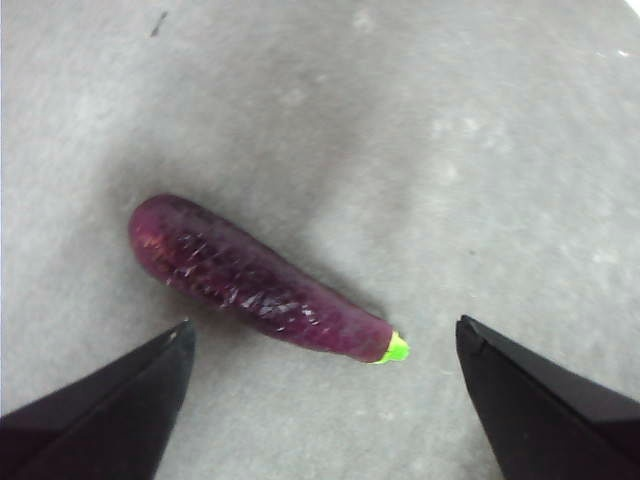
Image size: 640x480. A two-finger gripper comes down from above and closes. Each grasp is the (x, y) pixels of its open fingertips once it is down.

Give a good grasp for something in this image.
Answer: [[255, 356], [305, 256]]

